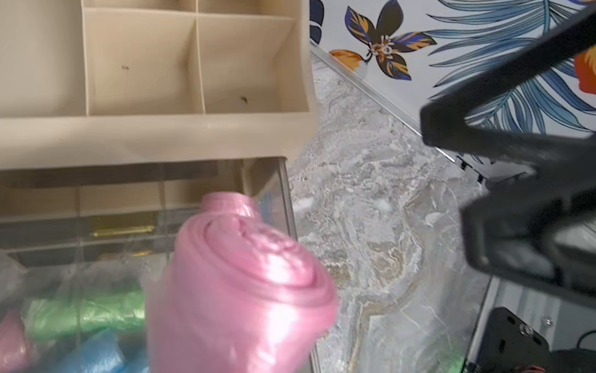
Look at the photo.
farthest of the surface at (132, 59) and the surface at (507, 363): The surface at (507, 363).
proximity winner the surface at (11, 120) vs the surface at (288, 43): The surface at (11, 120).
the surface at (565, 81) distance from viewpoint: 51.2 centimetres.
